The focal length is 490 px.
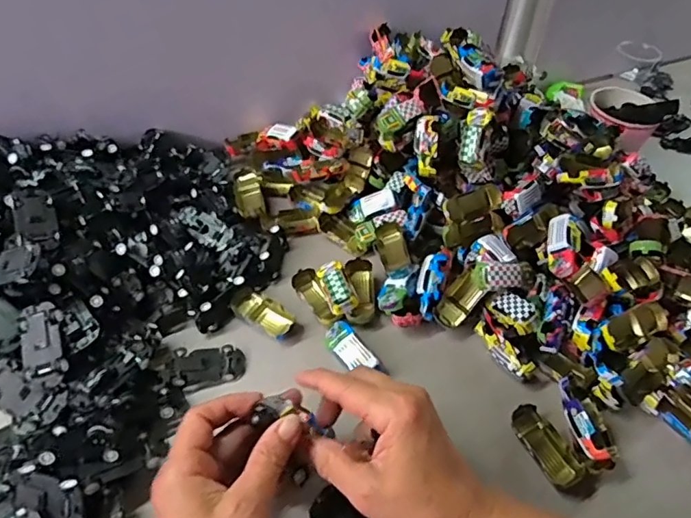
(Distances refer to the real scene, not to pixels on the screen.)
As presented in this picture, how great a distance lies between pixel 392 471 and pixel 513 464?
0.457ft

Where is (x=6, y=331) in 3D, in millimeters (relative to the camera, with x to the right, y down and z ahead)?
(-254, 52, 409)

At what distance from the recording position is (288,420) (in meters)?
0.325

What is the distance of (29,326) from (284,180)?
0.974 feet

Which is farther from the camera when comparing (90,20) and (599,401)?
(90,20)

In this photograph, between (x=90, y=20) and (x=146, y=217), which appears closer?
(x=146, y=217)

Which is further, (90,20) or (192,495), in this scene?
(90,20)

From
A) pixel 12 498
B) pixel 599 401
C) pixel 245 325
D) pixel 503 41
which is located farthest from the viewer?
pixel 503 41

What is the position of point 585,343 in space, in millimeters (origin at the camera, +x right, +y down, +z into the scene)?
(203, 70, 408)

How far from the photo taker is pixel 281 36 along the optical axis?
658 mm

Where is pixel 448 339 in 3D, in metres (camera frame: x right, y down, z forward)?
(0.096, 0.072, 0.458)

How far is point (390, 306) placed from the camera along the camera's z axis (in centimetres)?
46.2

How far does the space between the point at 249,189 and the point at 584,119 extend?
382 mm

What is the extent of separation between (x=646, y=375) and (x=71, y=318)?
1.548 ft

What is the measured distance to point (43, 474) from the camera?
0.357 meters

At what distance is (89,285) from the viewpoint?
1.412ft

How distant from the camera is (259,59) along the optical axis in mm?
672

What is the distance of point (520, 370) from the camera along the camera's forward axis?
419 millimetres

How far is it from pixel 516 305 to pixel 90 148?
0.447m

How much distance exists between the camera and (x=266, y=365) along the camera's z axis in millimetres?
451

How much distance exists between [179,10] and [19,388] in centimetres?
49.3

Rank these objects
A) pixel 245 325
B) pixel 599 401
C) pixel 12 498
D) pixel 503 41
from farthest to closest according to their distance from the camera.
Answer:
pixel 503 41 > pixel 245 325 > pixel 599 401 > pixel 12 498

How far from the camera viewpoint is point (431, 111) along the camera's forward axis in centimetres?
51.9
